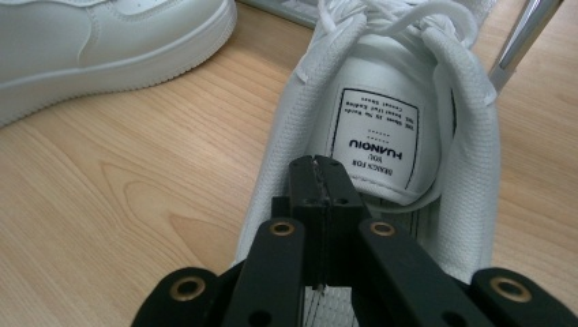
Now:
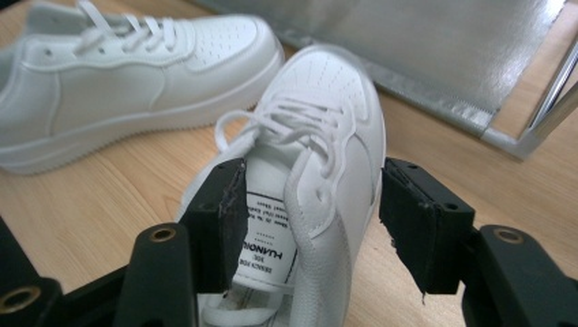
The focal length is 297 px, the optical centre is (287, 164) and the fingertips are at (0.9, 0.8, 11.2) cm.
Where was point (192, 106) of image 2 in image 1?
[133, 60]
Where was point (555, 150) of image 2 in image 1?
[524, 89]
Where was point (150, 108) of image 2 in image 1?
[79, 62]
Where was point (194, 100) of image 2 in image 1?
[133, 52]
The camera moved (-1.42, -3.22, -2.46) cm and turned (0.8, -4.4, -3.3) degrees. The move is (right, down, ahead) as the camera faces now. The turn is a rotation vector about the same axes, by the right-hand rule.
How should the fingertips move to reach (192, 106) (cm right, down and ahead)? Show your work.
Match in image 1: (133, 60)
Lens distortion: small
Corrected for the turn = (133, 60) rotated by (-0.8, 4.4, 3.3) degrees = (167, 60)
Disparity in y = 60 − 106 = -46 px
Pixels from centre = 60 − 164 = -104 px
Depth = (focal length × move down − pixels from centre × move ahead) / disparity = (297 × (-3.22) − (-104) × (-2.46)) / (-46) = (-956.34 − 255.84) / (-46) = -1212.18 / (-46) = 26.4 cm
Right of the camera = (x − centre x) × depth / focal length = (192 − 287) × 26.4 / 297 = -8.4 cm
Down from the camera = (y − centre y) × depth / focal length = (106 − 164) × 26.4 / 297 = -5.2 cm
From the fingertips = (right, down, depth) − fingertips = (-8.4, -5.2, 26.4) − (0.9, 0.8, 11.2) = (-9.3, -6.0, 15.2) cm
Between the fingers? no
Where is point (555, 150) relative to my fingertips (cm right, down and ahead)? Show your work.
Match in image 1: (524, 89)
Lens distortion: small
Corrected for the turn = (524, 89) rotated by (-0.8, 4.4, 3.3) degrees = (567, 104)
Disparity in y = 104 − 150 = -46 px
Pixels from centre = 104 − 164 = -60 px
Depth = (focal length × move down − pixels from centre × move ahead) / disparity = (297 × (-3.22) − (-60) × (-2.46)) / (-46) = (-956.34 − 147.6) / (-46) = -1103.94 / (-46) = 24.0 cm
Right of the camera ≈ 21.9 cm
Down from the camera ≈ -1.1 cm
From the fingertips = (right, down, depth) − fingertips = (21.9, -1.1, 24.0) − (0.9, 0.8, 11.2) = (21.0, -1.9, 12.8) cm
Between the fingers? no
